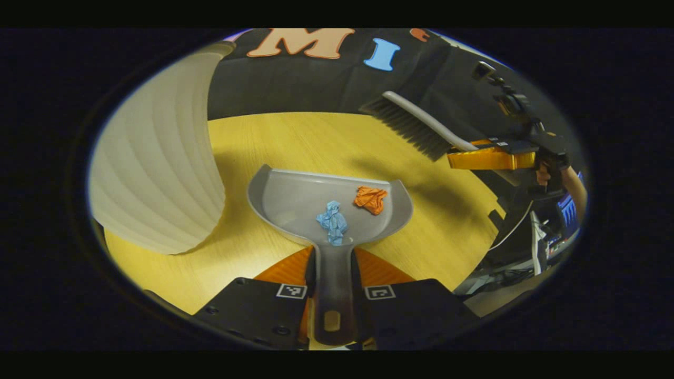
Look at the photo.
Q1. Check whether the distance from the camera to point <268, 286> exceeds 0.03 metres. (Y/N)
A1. Y

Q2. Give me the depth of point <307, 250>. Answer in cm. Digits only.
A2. 12.3

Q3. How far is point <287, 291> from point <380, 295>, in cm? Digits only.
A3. 4.6

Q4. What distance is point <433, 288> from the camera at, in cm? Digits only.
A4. 6.2

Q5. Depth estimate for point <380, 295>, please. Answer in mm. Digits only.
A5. 63

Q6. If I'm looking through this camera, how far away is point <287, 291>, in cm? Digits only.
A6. 6.6

